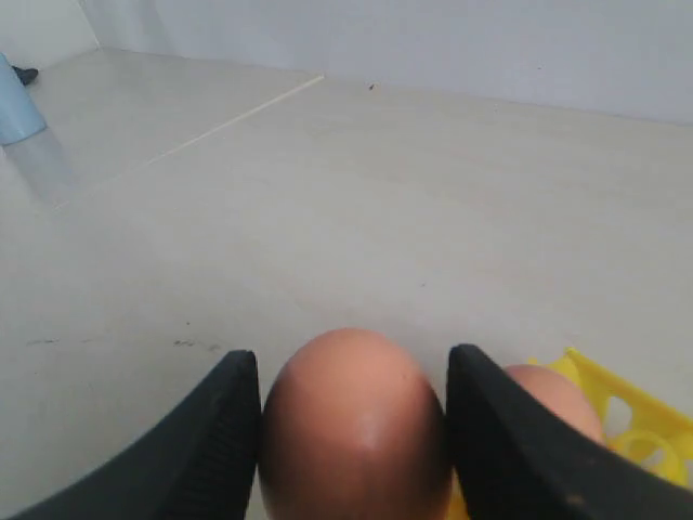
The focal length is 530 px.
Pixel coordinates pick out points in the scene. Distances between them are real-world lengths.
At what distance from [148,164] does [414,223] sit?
14.86 inches

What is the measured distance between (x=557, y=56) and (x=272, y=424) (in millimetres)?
398

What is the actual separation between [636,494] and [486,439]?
0.030 metres

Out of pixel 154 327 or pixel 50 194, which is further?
pixel 50 194

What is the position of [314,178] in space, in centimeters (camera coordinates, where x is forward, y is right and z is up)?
(46.8, -2.7, 5.2)

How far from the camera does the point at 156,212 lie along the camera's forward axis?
505mm

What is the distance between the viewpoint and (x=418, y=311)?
0.295 meters

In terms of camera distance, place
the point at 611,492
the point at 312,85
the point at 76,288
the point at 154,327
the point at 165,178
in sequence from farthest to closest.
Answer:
the point at 312,85 > the point at 165,178 > the point at 76,288 > the point at 154,327 > the point at 611,492

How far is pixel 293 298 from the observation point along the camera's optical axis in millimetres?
338

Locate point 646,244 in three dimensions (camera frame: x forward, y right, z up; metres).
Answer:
(0.287, 0.161, -0.003)

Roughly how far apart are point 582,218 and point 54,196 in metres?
0.561

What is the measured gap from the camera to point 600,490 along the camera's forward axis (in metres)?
0.065

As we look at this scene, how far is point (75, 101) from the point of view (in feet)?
3.317

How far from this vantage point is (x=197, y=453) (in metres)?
0.077

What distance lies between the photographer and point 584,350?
0.800ft

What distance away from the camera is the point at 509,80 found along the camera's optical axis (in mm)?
466

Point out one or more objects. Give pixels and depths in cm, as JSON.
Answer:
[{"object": "brown egg", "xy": [356, 420], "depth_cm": 10.3}, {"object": "tray", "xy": [640, 425], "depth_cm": 17.6}]

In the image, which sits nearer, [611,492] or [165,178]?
[611,492]
